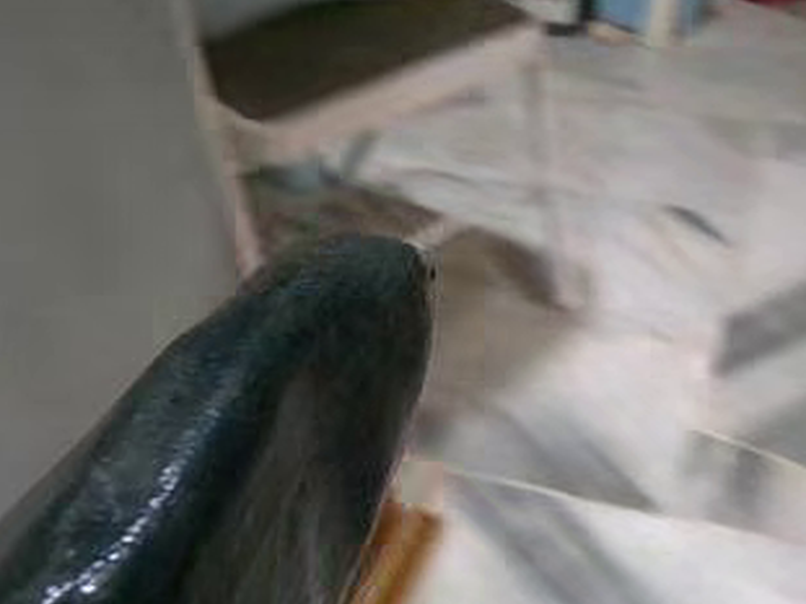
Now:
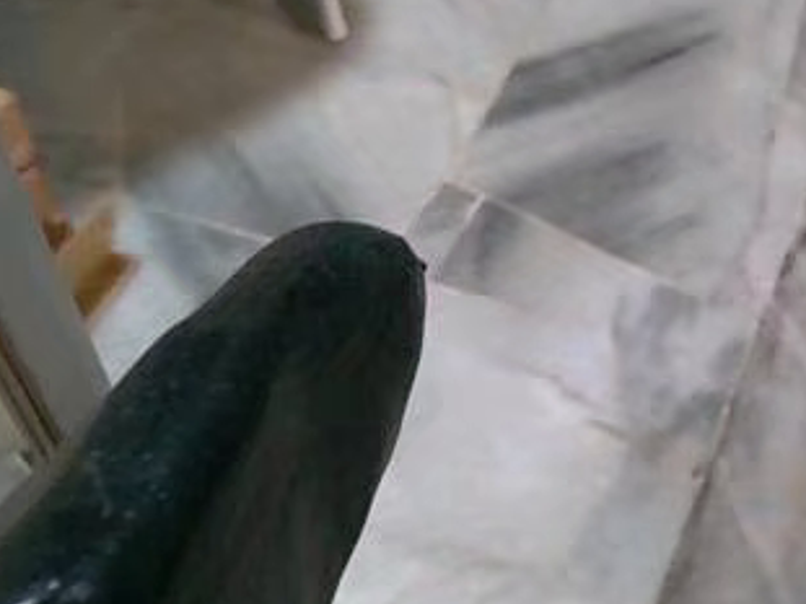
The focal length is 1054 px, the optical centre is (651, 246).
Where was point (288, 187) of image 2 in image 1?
[562, 445]
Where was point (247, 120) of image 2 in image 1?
[510, 385]
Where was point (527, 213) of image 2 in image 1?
[773, 455]
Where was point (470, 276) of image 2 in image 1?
[741, 515]
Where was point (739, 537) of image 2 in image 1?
out of view
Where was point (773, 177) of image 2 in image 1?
out of view
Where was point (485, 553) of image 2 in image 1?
out of view
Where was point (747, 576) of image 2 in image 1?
out of view
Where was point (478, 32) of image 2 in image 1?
[686, 292]
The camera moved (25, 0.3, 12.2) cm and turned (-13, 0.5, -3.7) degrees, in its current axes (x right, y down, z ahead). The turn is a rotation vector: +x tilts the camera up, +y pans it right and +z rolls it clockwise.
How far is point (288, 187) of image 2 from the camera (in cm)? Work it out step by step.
Match in image 1: (562, 445)
Lens distortion: small
Without the rotation = (562, 445) rotated by (13, -0.5, 3.7) degrees = (549, 197)
Disparity in x = 549 - 288 = 261 px
Pixels from centre = 549 - 651 = -102 px
Depth = (focal length · move right - pixels from centre · move ahead) / disparity = (1054 · 25 - (-102) · 12.2) / 261 = (26350 - (-1244.4)) / 261 = 27594.4 / 261 = 105.7 cm
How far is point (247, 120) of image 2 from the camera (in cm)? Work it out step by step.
Match in image 1: (510, 385)
Lens distortion: small
Without the rotation = (510, 385) rotated by (13, -0.5, 3.7) degrees = (500, 135)
Disparity in x = 500 - 247 = 253 px
Pixels from centre = 500 - 651 = -151 px
Depth = (focal length · move right - pixels from centre · move ahead) / disparity = (1054 · 25 - (-151) · 12.2) / 253 = (26350 - (-1842.2)) / 253 = 28192.2 / 253 = 111.4 cm
